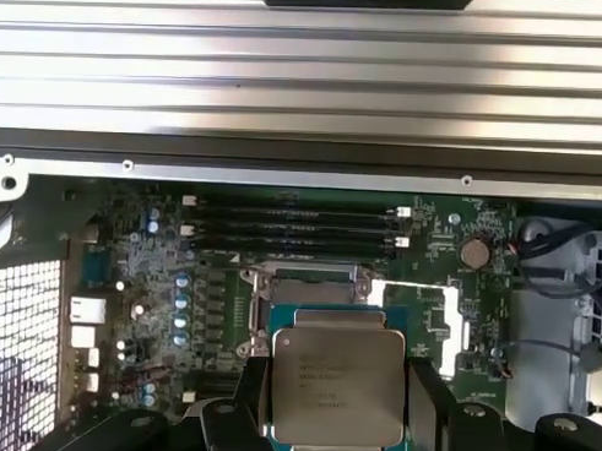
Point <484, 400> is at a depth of 0.348 metres.
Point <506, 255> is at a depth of 0.347 metres.
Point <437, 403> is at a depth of 0.123 metres.
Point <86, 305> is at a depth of 0.319 metres.
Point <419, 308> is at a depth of 0.347 metres.
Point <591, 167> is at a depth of 0.195 metres.
